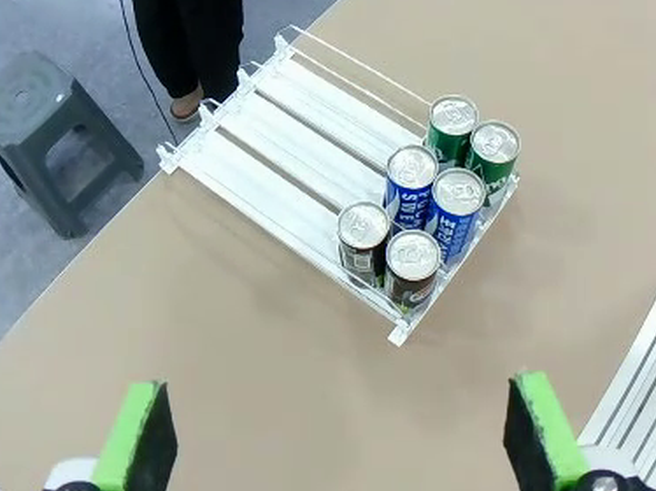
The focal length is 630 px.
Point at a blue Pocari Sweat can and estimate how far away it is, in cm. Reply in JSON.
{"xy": [411, 170], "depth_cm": 61.6}
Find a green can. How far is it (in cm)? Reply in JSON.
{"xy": [497, 144], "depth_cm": 62.3}
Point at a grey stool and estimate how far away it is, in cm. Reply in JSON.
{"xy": [32, 104], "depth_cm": 146.6}
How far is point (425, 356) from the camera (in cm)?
67.0
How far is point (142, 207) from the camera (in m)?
0.77
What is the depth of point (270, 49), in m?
2.07
